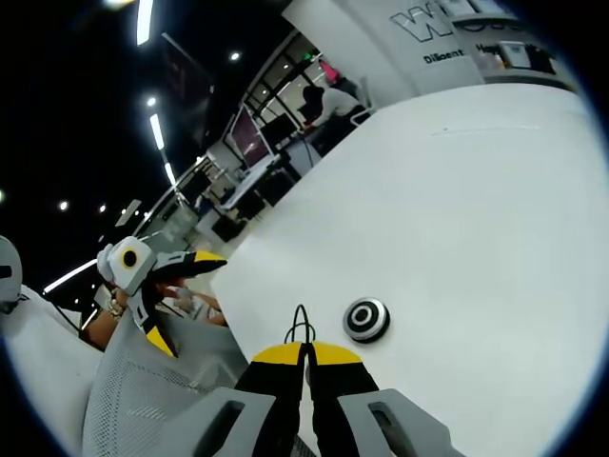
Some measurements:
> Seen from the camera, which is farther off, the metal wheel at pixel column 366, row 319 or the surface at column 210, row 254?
The surface at column 210, row 254 sits farther back.
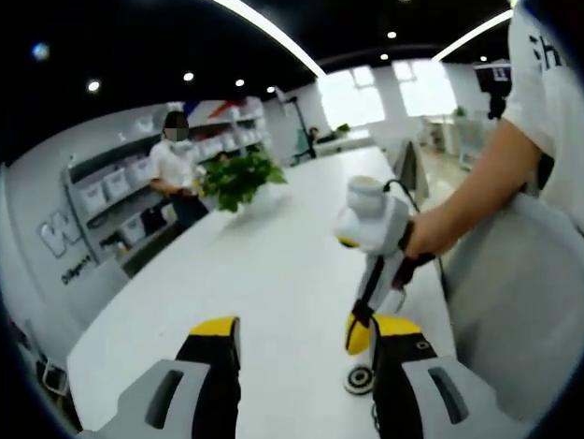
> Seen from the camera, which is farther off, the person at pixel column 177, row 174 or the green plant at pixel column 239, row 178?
The person sits farther back.
